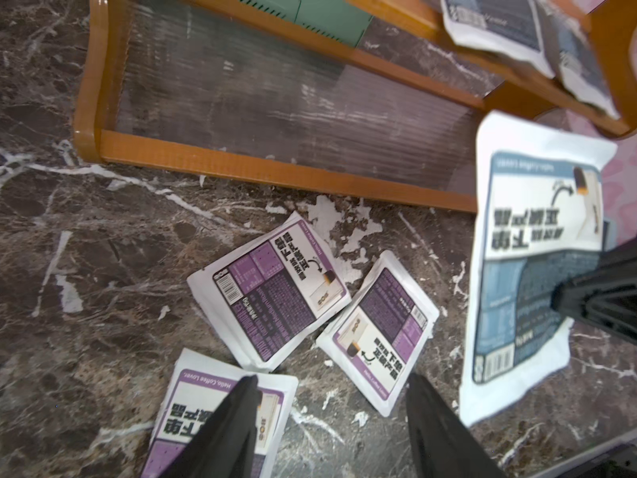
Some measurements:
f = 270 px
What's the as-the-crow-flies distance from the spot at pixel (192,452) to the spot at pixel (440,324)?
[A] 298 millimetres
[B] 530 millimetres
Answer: [A]
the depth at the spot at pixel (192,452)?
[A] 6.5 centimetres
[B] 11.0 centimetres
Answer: [A]
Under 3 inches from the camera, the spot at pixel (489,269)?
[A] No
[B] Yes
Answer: [A]
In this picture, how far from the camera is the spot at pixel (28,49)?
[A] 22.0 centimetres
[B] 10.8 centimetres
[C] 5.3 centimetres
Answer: [A]
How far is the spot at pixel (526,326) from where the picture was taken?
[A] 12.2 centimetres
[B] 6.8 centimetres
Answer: [A]
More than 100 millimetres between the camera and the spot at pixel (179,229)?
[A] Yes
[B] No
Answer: [A]
